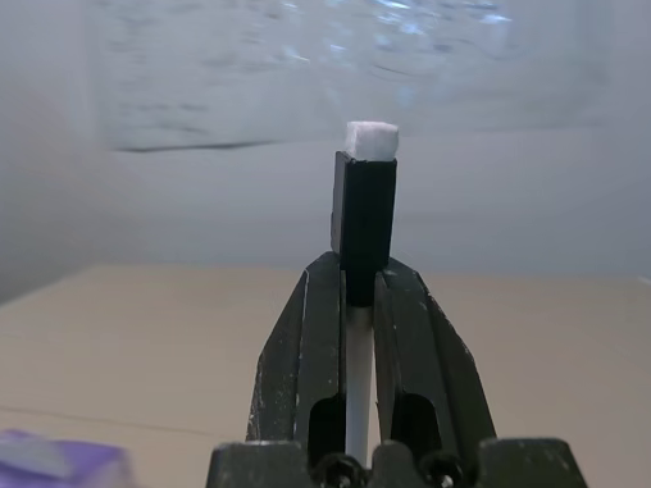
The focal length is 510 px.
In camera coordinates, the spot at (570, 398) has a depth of 0.56 m.
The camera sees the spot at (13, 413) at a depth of 0.57 m.
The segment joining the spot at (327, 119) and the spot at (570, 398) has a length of 0.98 m.
